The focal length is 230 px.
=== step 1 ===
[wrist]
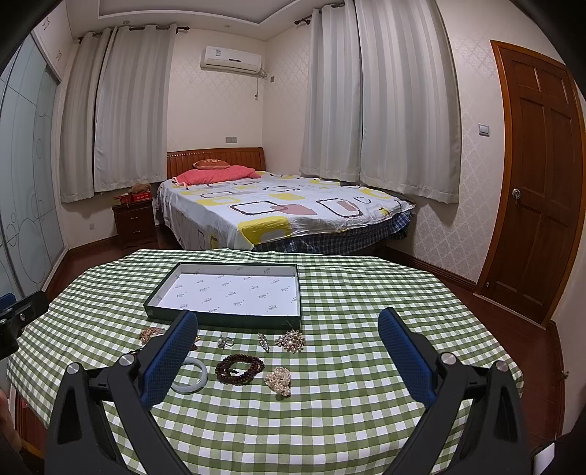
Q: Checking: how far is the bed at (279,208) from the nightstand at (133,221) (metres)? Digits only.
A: 1.80
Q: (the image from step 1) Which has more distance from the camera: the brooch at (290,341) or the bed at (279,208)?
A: bed
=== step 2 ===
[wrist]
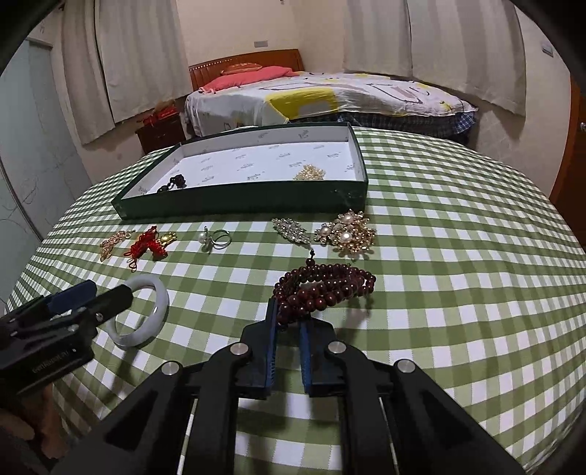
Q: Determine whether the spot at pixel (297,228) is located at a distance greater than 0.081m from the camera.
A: Yes
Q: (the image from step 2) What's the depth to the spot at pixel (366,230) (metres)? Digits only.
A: 0.18
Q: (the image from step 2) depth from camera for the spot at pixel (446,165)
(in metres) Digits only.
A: 0.27
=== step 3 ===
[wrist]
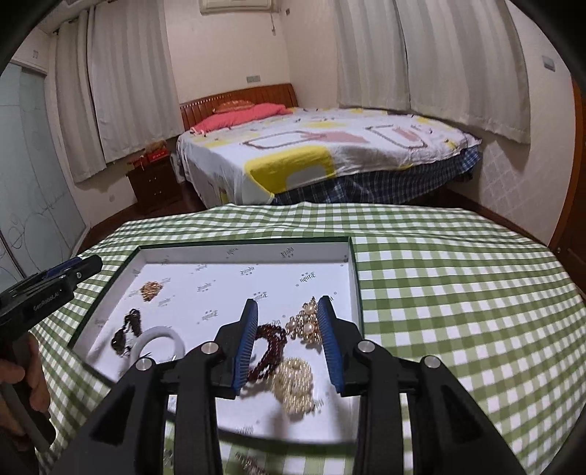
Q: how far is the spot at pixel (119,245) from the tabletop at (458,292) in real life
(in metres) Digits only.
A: 0.61
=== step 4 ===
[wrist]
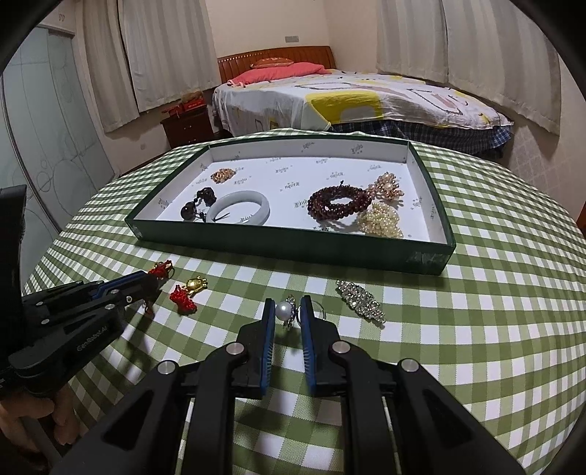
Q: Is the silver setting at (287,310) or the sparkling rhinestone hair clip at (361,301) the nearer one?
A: silver setting
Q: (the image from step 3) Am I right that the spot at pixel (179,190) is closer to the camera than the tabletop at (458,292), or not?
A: No
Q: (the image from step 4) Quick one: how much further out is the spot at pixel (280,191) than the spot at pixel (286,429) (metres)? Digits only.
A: 0.16
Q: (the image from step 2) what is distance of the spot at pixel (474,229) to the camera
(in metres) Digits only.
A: 0.17
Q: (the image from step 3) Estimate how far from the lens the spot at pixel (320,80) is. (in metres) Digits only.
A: 1.87
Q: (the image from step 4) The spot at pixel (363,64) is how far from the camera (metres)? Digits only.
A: 1.65
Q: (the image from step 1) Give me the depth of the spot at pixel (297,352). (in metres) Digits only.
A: 0.36
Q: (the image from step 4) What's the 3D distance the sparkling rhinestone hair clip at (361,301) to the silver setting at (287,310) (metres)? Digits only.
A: 0.06
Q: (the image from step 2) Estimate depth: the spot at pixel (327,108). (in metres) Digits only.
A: 0.55
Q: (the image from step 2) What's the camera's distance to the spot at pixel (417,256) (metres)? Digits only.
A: 0.16
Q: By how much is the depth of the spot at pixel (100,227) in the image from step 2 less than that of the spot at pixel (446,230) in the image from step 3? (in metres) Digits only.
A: 0.05
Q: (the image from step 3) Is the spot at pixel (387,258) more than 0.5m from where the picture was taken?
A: No
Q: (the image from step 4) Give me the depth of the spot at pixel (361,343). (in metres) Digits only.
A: 0.13
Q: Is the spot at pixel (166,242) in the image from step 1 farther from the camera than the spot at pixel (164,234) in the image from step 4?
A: Yes
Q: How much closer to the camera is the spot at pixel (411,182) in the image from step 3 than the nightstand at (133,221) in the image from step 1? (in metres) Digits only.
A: 1.22
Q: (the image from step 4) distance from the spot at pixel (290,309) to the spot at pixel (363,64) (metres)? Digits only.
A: 2.64
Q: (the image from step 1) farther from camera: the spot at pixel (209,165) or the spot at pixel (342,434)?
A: spot at pixel (209,165)
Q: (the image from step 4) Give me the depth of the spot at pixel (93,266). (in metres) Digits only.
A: 0.22
